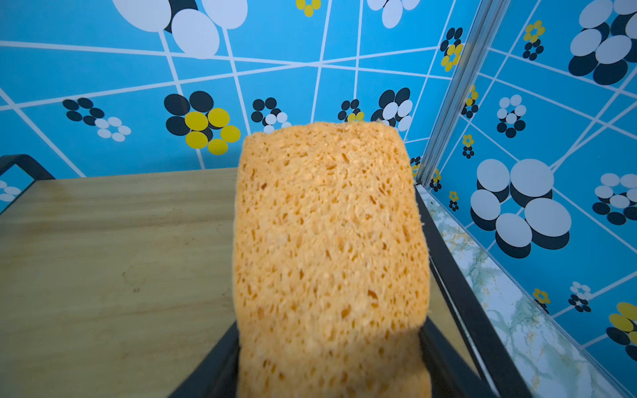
### Would you say the tan sponge seen at column 331, row 241 or pixel column 182, row 367 is farther from the camera?
Pixel column 182, row 367, by depth.

### Looking at this photo, what's the depth of pixel column 594, row 257? I need it in inches.
Looks like 16.3 inches.

### please estimate depth for pixel column 531, row 238
I need it in inches.
Somewhere near 19.9 inches.

### From the camera, how far is pixel column 311, row 177? I need it in inches.
It's about 3.1 inches away.

### Camera distance of pixel column 275, row 88? I need it in inches.
I'd estimate 15.4 inches.

